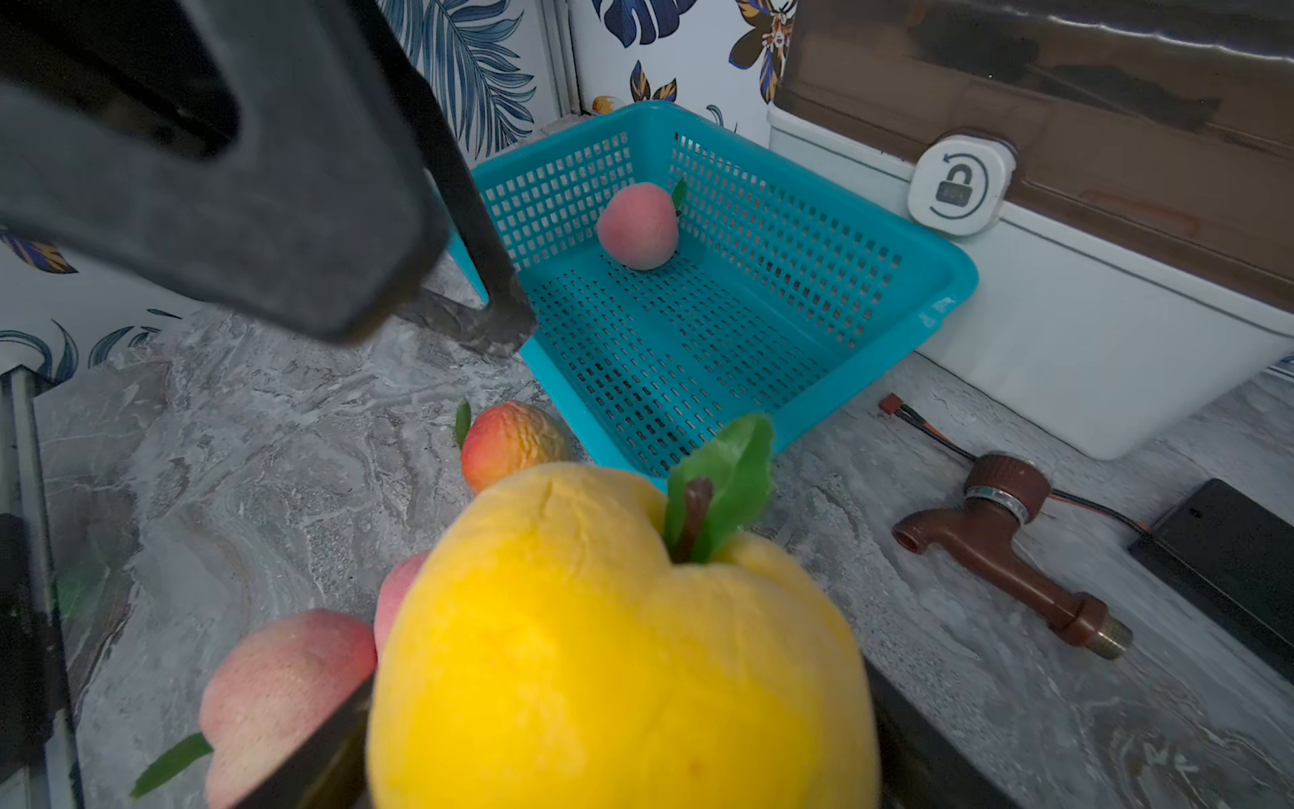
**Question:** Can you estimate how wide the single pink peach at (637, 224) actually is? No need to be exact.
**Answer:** 8 centimetres

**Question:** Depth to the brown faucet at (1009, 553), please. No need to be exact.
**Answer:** 26 centimetres

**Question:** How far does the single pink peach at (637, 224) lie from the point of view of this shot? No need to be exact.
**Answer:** 42 centimetres

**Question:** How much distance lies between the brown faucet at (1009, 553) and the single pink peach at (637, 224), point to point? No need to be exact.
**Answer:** 35 centimetres

